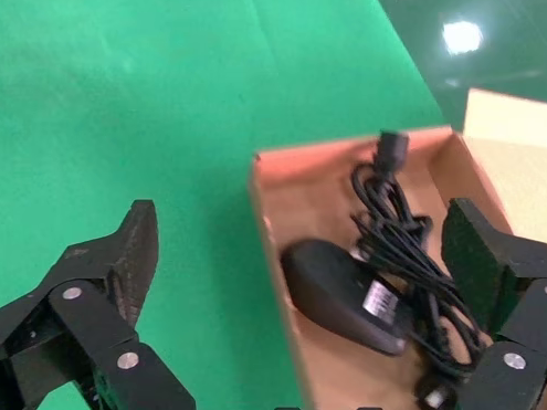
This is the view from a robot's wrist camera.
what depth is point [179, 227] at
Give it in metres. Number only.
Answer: 0.366
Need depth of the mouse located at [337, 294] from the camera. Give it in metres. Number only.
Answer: 0.321
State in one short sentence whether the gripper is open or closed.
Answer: The gripper is open.
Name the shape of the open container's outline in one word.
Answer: Rectangular
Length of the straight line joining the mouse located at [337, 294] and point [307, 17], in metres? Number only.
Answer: 0.314
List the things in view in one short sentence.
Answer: An open cardboard box holding a black mouse and a bundled black cable sits on a green surface, with two black gripper fingers in view.
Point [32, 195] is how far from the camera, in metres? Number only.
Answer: 0.361
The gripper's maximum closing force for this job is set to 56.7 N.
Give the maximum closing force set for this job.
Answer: 56.7 N
